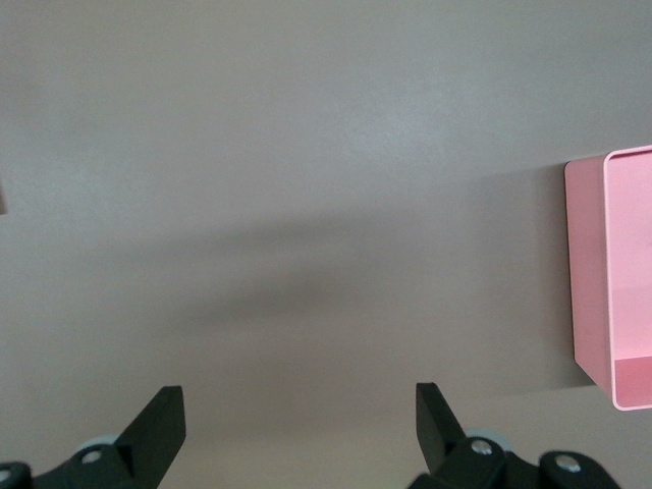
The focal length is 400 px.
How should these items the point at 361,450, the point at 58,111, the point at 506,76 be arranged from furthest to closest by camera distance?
the point at 361,450 → the point at 58,111 → the point at 506,76

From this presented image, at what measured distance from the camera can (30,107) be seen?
562mm

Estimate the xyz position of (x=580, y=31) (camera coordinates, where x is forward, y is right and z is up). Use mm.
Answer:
(506, 326, 279)

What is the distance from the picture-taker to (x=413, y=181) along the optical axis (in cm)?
55.3

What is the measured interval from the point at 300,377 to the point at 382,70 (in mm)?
466

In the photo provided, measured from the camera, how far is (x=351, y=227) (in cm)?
56.9

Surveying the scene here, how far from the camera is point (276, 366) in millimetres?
616

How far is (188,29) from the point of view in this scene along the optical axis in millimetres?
531

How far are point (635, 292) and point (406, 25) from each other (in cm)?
49.3

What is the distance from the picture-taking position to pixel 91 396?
0.644 m

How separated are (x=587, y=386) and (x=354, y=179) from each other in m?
0.473

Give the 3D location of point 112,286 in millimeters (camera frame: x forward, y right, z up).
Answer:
(606, -334, -63)

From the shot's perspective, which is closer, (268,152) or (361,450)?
(268,152)

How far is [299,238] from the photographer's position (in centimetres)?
57.6

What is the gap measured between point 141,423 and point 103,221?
55.3 centimetres

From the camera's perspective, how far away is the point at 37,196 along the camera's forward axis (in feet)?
1.923

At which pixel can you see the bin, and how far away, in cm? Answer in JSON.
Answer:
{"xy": [621, 307], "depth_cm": 56.6}

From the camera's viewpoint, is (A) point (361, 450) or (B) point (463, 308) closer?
(B) point (463, 308)
